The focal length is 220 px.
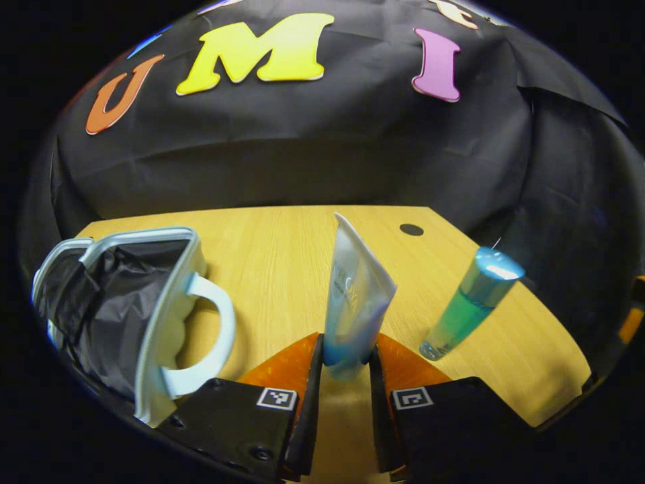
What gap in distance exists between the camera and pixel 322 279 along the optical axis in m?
0.281

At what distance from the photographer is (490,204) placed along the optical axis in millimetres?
516

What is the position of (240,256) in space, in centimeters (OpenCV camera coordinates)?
(-13.0, 2.5, 32.0)

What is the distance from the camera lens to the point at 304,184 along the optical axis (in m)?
0.464

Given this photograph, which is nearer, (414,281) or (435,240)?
(414,281)

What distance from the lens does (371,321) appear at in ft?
0.296

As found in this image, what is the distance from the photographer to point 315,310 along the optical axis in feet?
0.759

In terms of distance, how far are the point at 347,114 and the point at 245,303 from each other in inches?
16.97

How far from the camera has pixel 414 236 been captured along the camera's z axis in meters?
0.395

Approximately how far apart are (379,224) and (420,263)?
0.476 ft

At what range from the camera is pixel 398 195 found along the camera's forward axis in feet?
1.625

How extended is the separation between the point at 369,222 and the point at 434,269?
7.17 inches

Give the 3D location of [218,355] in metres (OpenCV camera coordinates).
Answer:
(-0.091, 0.106, 0.140)

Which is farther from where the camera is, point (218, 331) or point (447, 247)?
point (447, 247)

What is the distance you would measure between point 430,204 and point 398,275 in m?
0.332

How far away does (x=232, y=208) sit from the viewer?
0.477 meters

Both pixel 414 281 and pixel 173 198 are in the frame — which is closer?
pixel 414 281

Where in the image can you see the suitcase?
(123, 316)
